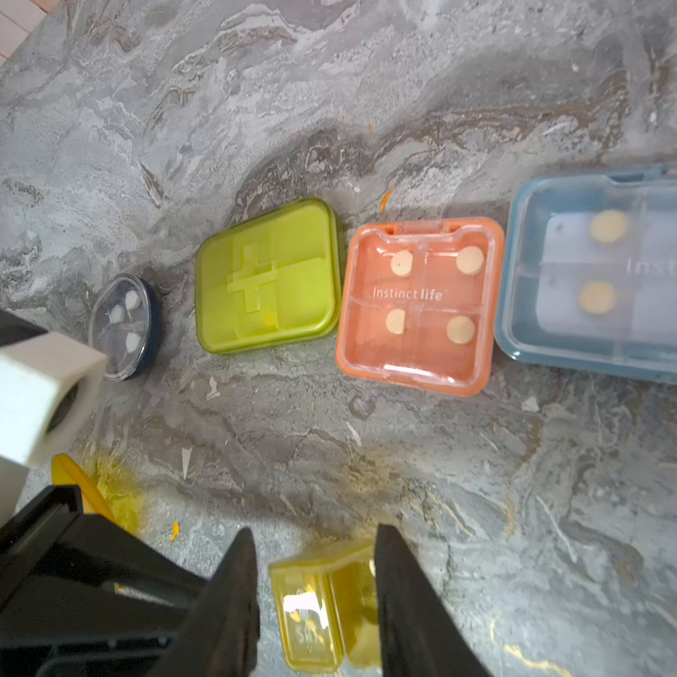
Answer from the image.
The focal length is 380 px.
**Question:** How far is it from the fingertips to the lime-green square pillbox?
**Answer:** 0.140 meters

